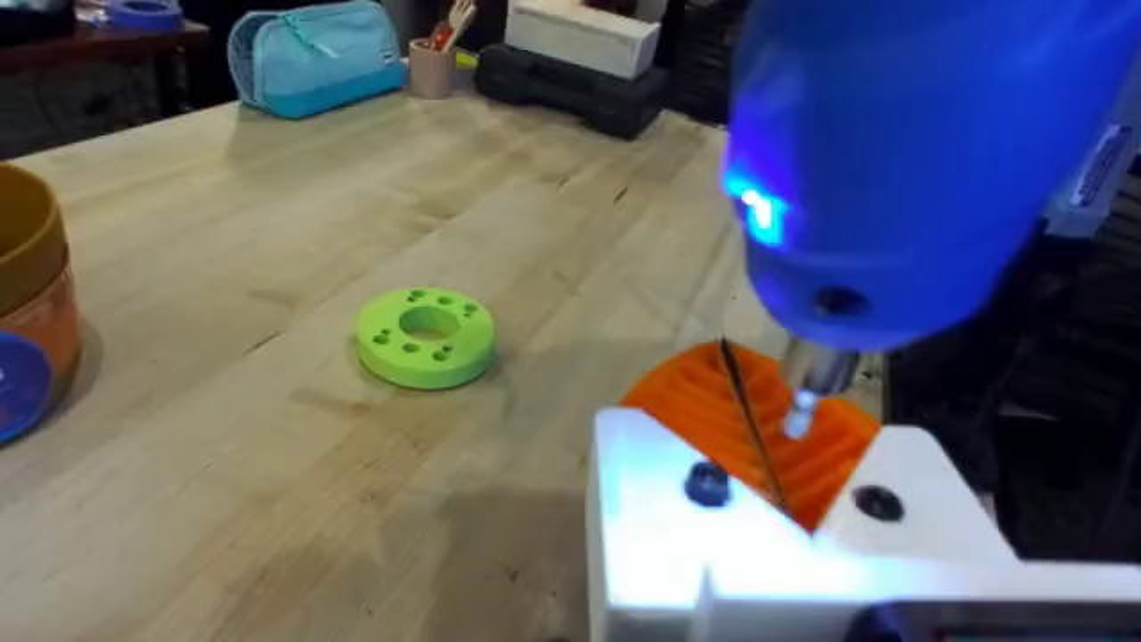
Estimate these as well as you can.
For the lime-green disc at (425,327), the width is 8.4 centimeters.
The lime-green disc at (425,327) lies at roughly 43.5 centimeters from the camera.
